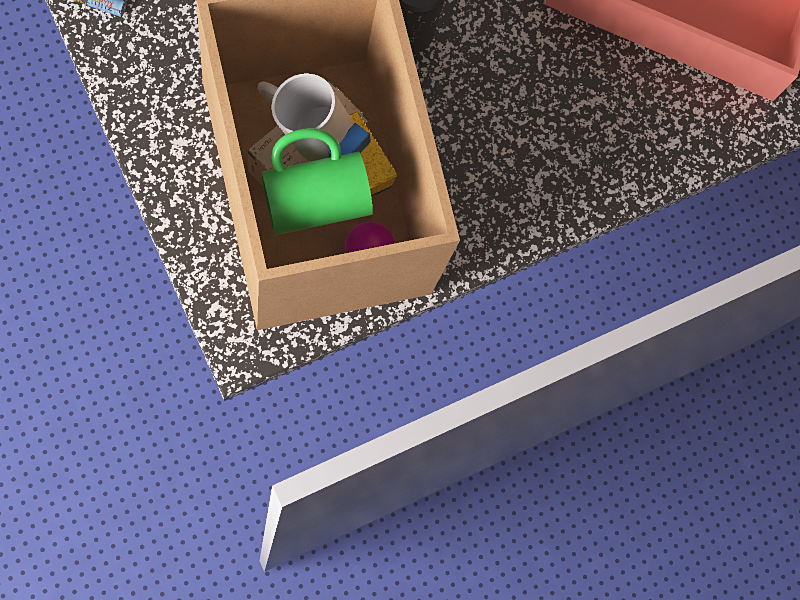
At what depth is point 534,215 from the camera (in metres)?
1.595

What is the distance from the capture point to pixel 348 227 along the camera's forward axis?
156.4 centimetres

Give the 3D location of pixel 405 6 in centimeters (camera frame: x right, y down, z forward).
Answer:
(0.6, -32.1, 150.9)

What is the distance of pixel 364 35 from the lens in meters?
1.544

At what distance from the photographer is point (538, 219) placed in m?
1.594

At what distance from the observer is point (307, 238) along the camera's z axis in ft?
5.103

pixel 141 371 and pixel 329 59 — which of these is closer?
pixel 329 59

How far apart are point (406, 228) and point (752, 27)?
503 millimetres

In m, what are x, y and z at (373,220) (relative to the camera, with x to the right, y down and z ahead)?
(-0.030, -0.091, 1.569)

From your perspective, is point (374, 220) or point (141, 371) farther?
point (141, 371)

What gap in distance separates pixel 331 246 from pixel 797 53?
0.588m

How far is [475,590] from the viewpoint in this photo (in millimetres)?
2356

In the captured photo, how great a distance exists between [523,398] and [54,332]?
4.402ft

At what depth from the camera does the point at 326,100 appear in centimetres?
144.9

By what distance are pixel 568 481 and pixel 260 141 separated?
1.134 metres

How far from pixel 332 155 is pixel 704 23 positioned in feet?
1.838

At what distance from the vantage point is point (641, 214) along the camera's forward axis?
5.292 feet

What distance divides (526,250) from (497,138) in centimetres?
13.9

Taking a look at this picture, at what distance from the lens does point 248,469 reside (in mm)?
2364

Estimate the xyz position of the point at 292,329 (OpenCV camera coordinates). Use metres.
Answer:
(-0.120, 0.033, 1.532)

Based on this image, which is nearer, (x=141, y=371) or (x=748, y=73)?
(x=748, y=73)
